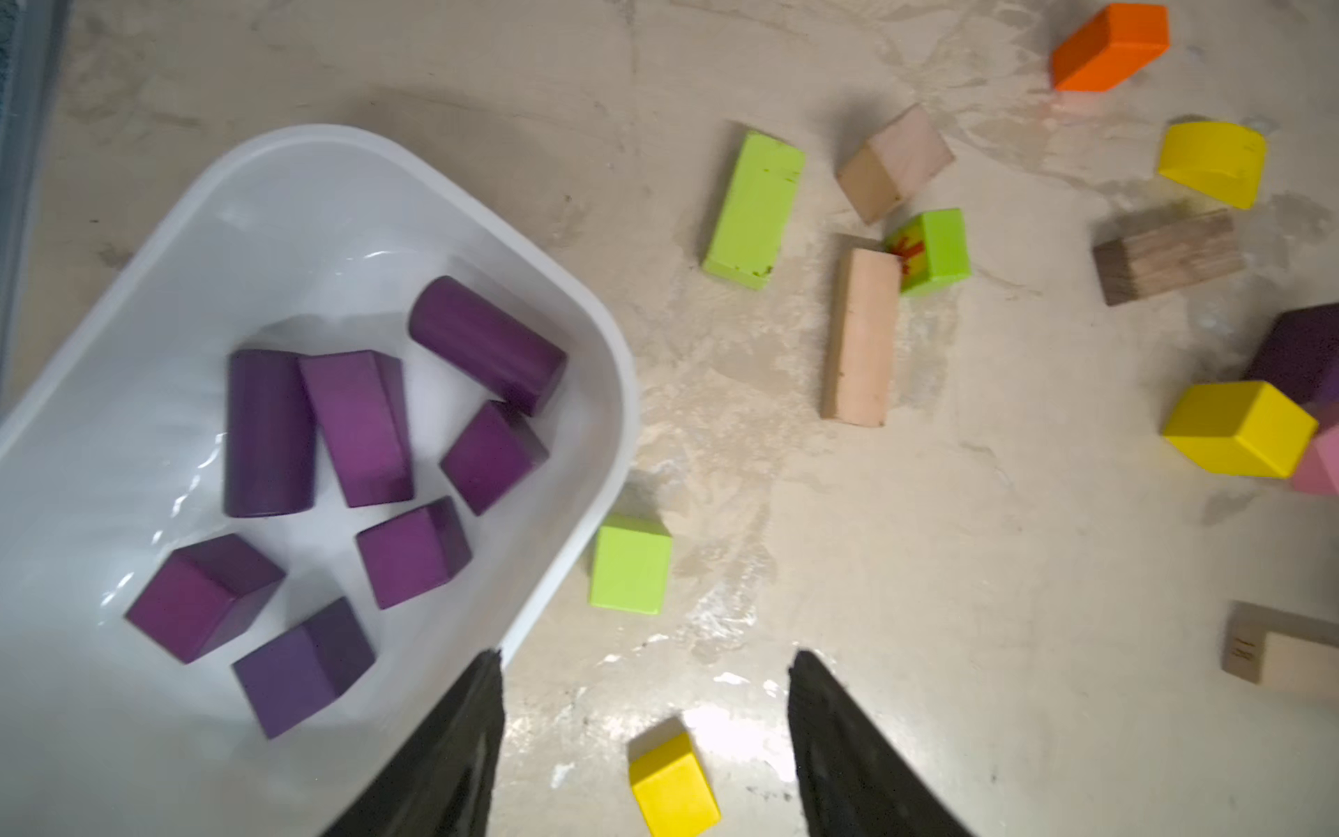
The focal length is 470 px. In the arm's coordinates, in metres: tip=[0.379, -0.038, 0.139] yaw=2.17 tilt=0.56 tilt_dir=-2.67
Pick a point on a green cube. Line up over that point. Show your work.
Green cube: pixel (628, 566)
Going straight down, the gripper lands at: (631, 564)
Error right in the picture ≈ -0.001 m
Error up in the picture ≈ -0.001 m
Picture right, in the arm's axes = (cos(yaw), sin(yaw)) = (cos(2.17), sin(2.17)) = (-0.564, 0.826)
Picture up, in the arm's axes = (-sin(yaw), cos(yaw)) = (-0.826, -0.564)
Move = error right · picture right + error up · picture up = -0.001 · (-0.564, 0.826) + (-0.001) · (-0.826, -0.564) = (0.001, 0.000) m
Goal = tip + move = (0.379, -0.038) + (0.001, 0.000) = (0.380, -0.038) m
Distance to move = √(0.001² + 0.000²) = 0.001 m
Lined up before the move (within 0.02 m)? 0.001 < 0.02, so yes
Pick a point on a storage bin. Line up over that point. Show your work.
Storage bin: pixel (289, 145)
Going straight down, the gripper lands at: (631, 564)
Error right in the picture ≈ -0.108 m
Error up in the picture ≈ 0.132 m
Picture right, in the arm's axes = (cos(yaw), sin(yaw)) = (cos(2.17), sin(2.17)) = (-0.564, 0.826)
Picture up, in the arm's axes = (-sin(yaw), cos(yaw)) = (-0.826, -0.564)
Move = error right · picture right + error up · picture up = -0.108 · (-0.564, 0.826) + 0.132 · (-0.826, -0.564) = (-0.048, -0.164) m
Goal = tip + move = (0.379, -0.038) + (-0.048, -0.164) = (0.331, -0.202) m
Distance to move = √((-0.048)² + (-0.164)²) = 0.171 m
Lined up before the move (within 0.02 m)? 0.171 ≥ 0.02, so no
